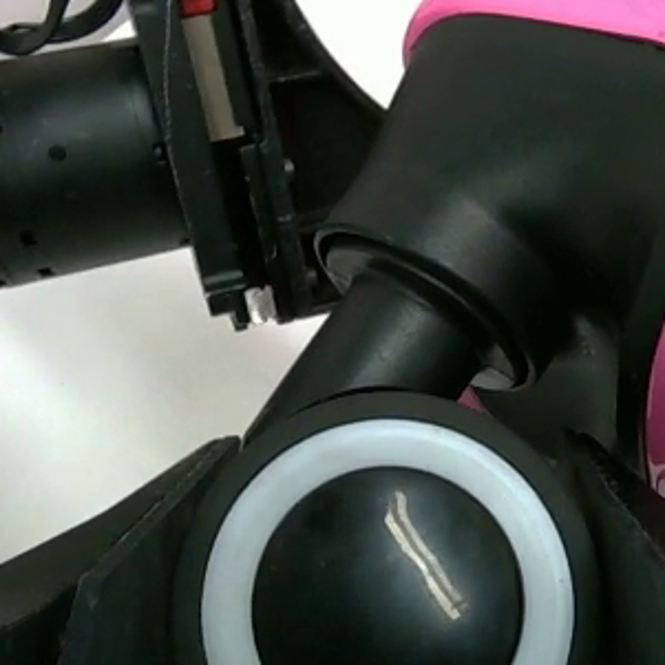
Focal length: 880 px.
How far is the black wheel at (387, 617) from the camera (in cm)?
10.4
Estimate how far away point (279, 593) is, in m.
0.101
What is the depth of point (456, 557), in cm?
10.1
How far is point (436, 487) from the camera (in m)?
0.105
